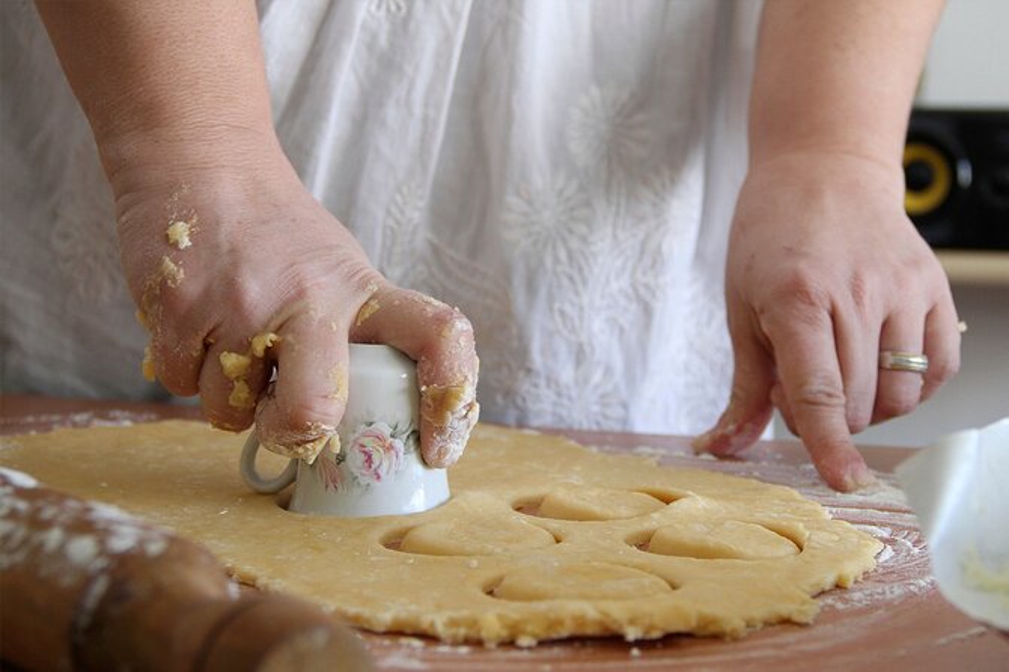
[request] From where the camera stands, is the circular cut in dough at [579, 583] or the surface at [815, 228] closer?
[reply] circular cut in dough at [579, 583]
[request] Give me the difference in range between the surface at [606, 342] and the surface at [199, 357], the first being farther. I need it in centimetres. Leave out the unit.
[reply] 31.3
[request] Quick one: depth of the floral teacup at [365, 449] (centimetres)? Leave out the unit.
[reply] 71.8
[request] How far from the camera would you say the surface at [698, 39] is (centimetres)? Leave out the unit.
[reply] 102.1
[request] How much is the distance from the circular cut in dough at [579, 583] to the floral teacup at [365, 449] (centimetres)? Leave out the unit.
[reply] 12.4
